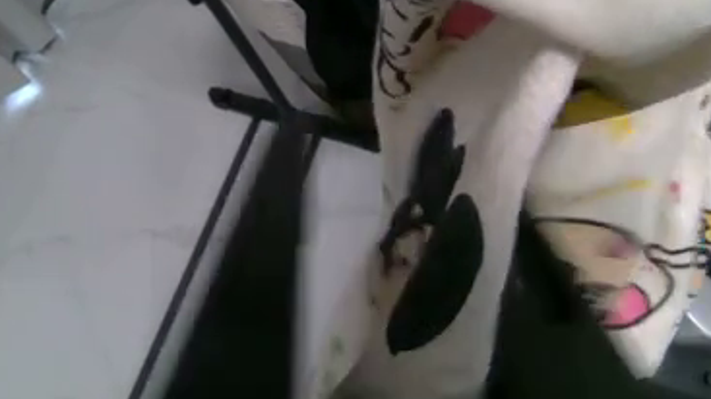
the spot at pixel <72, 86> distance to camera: 142.4 centimeters.
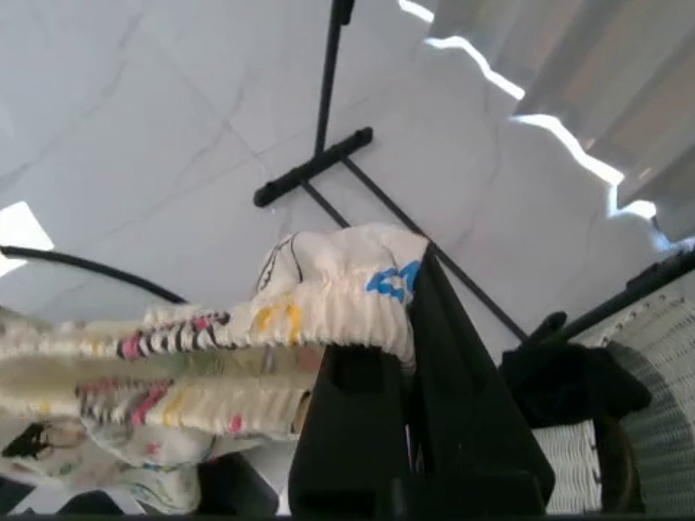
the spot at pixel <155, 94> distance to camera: 129.4 centimeters.
